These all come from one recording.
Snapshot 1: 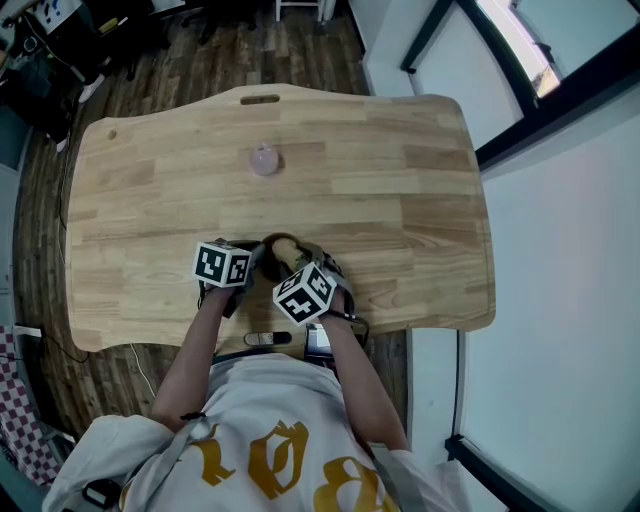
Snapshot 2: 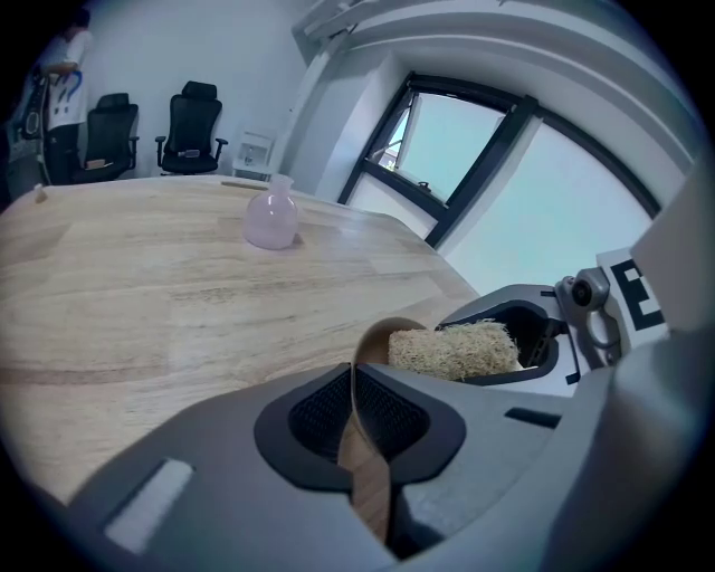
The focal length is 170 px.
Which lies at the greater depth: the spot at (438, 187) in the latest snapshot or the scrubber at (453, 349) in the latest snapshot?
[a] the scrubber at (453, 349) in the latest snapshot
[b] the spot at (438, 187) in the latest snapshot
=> b
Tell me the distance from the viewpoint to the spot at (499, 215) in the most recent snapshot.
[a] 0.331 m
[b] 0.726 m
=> b
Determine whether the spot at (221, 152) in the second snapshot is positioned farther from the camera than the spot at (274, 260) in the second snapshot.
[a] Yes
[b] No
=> a
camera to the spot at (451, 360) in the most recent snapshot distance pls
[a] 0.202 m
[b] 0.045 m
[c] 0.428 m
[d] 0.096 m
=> d
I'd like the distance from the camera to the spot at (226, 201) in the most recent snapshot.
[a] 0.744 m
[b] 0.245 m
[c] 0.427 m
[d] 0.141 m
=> b
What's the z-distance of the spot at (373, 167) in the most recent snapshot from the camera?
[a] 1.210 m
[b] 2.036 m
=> a
